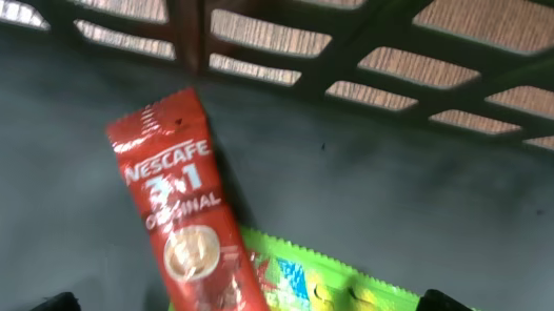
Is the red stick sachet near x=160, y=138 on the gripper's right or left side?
Left

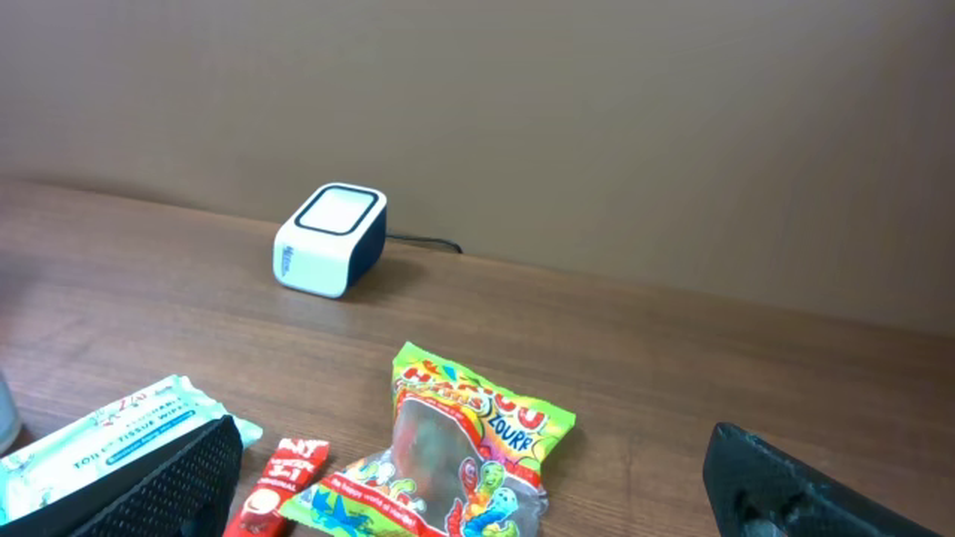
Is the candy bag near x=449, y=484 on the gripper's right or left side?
Left

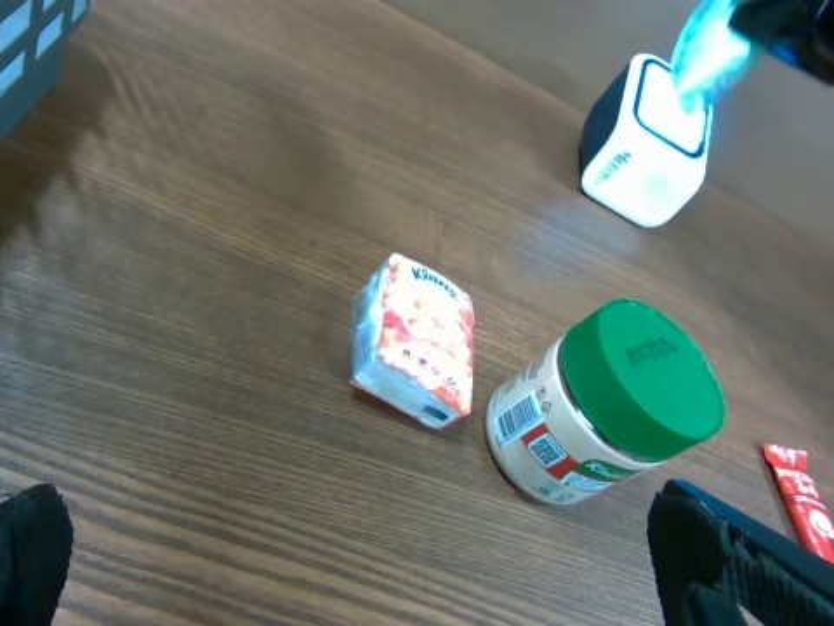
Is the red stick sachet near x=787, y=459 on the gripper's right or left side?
Right

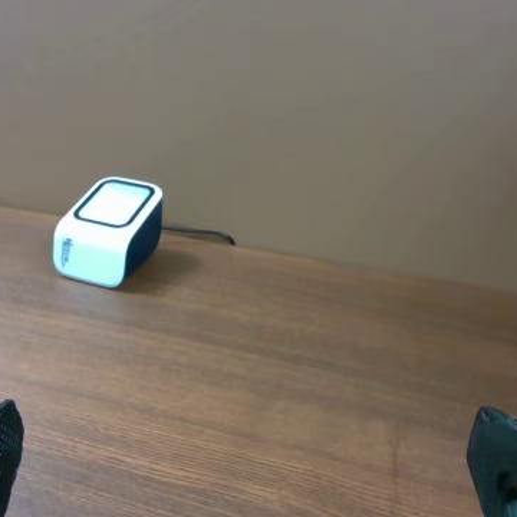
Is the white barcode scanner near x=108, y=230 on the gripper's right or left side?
Left

